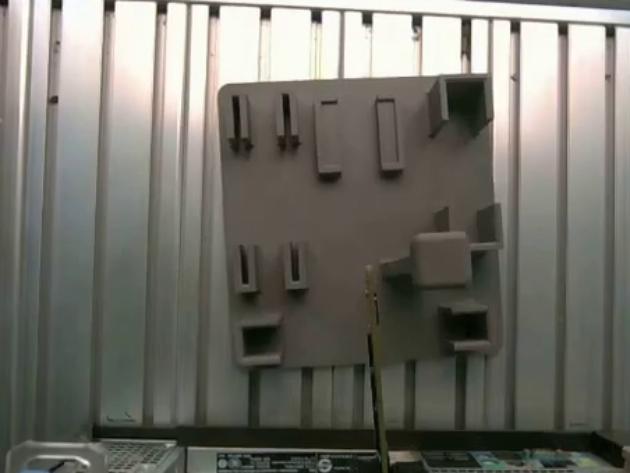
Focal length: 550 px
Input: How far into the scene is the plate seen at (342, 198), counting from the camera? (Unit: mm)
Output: about 423 millimeters
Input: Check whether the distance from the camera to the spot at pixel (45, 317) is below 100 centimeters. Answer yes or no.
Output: yes
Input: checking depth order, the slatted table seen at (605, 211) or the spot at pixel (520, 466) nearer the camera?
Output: the spot at pixel (520, 466)
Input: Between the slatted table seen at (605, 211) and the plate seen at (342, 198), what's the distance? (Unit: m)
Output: about 0.212 meters
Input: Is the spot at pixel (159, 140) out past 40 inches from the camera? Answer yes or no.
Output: no
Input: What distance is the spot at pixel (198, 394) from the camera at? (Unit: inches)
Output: about 16.4 inches
